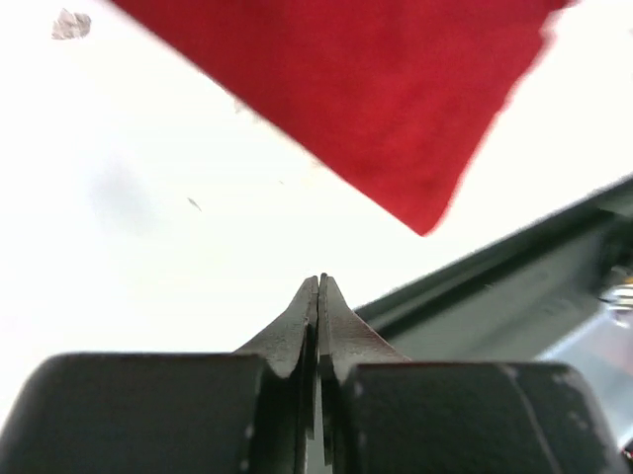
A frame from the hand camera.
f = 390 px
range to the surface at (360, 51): 15 cm
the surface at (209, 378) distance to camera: 3 cm
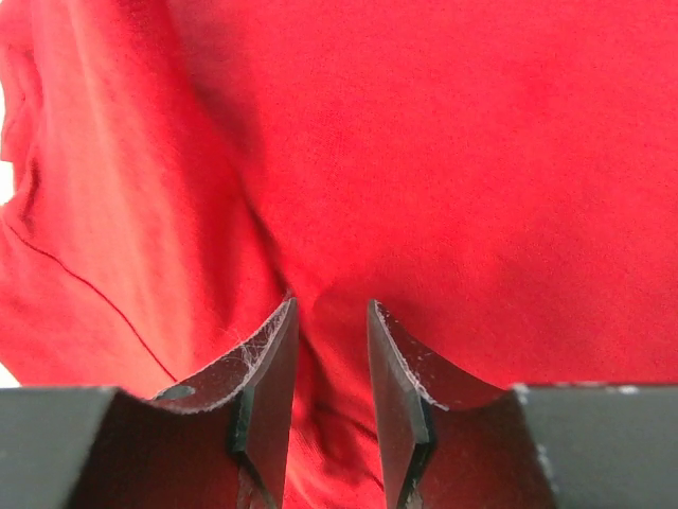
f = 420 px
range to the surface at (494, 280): 13 cm
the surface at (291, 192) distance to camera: 17 cm
